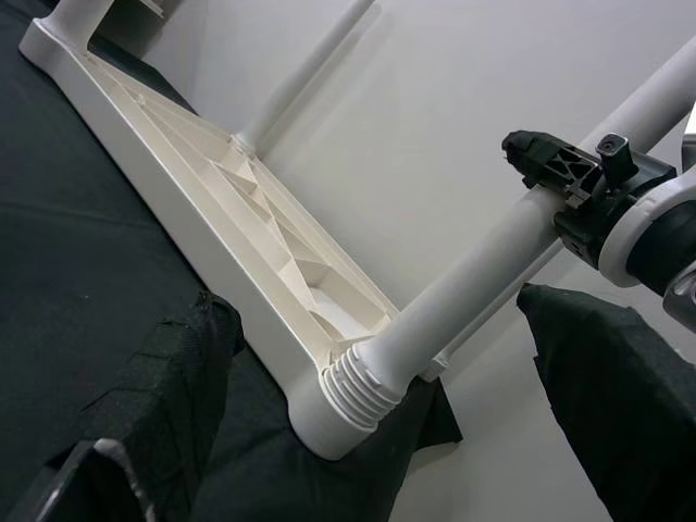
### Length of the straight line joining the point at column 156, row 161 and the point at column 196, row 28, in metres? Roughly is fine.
About 0.58 metres apart.

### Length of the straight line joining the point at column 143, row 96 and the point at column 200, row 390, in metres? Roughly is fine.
About 0.54 metres apart.

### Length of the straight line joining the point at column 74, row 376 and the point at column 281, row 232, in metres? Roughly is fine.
About 0.33 metres apart.

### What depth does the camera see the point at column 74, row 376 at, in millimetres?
The depth is 191 millimetres.

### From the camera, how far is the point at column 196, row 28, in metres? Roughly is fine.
That's 0.83 metres.

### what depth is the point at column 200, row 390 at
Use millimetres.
Somewhere near 79 millimetres.

